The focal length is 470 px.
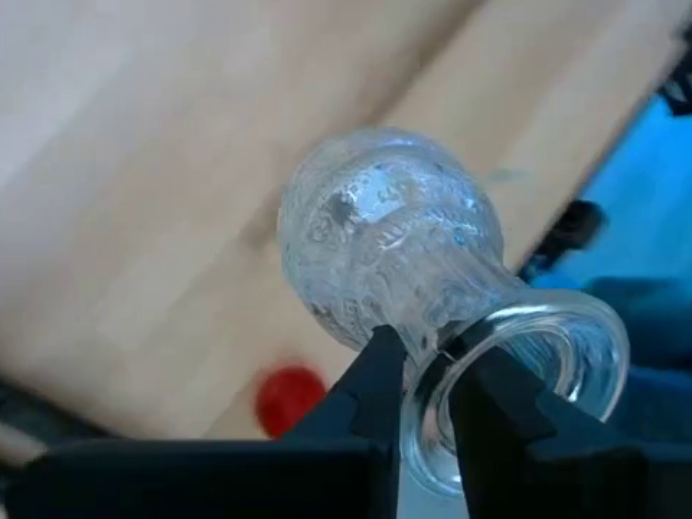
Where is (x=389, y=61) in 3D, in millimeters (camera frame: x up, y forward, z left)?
(177, 417, -40)

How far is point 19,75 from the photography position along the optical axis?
328 millimetres

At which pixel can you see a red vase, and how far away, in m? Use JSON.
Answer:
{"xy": [290, 398], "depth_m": 0.405}

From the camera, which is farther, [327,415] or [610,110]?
[610,110]

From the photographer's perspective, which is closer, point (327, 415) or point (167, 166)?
point (327, 415)

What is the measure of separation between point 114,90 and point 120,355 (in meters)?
0.204

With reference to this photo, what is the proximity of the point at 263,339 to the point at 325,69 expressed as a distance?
241 millimetres

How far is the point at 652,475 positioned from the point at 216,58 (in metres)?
0.394

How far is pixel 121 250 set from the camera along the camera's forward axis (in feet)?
1.218

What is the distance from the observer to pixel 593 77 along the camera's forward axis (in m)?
0.444

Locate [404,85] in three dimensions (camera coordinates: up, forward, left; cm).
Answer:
(15.9, 42.6, -5.4)

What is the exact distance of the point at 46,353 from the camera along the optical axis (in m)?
0.368

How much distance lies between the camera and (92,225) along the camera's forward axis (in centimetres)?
36.1

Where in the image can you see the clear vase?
(395,238)

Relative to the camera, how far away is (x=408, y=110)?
383 mm

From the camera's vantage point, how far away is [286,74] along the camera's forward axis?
388 millimetres

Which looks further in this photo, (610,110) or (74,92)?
(610,110)

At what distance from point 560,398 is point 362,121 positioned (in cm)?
38.0

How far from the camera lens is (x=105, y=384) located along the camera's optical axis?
15.24 inches
